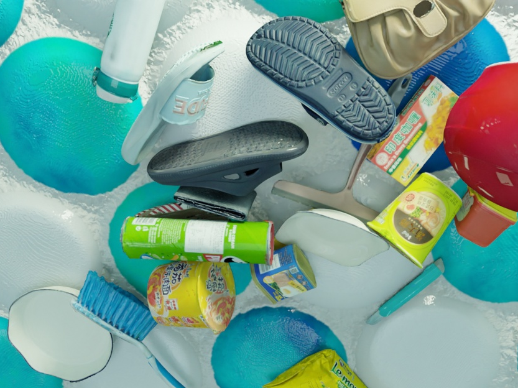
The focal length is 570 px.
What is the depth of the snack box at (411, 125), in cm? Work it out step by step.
Opposite edges: (451, 89), (385, 172)
True size parallel to the image plane ≈ 16.2 cm
Size in pixels = √((451 − 385)² + (172 − 89)²) = 106 px
Depth = focal length × true size / size in pixels = 570 × 16.2 / 106 = 87.1 cm
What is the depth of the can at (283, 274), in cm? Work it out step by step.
Opposite edges: (256, 285), (309, 262)
True size parallel to the image plane ≈ 9.9 cm
Size in pixels = √((309 − 256)² + (285 − 262)²) = 58 px
Depth = focal length × true size / size in pixels = 570 × 9.9 / 58 = 97.3 cm
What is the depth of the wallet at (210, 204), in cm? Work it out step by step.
Opposite edges: (174, 197), (253, 202)
True size parallel to the image plane ≈ 12.9 cm
Size in pixels = √((253 − 174)² + (202 − 197)²) = 79 px
Depth = focal length × true size / size in pixels = 570 × 12.9 / 79 = 93.1 cm
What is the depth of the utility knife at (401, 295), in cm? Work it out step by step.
Opposite edges: (367, 324), (443, 262)
True size parallel to the image plane ≈ 17.2 cm
Size in pixels = √((443 − 367)² + (324 − 262)²) = 98 px
Depth = focal length × true size / size in pixels = 570 × 17.2 / 98 = 100.0 cm
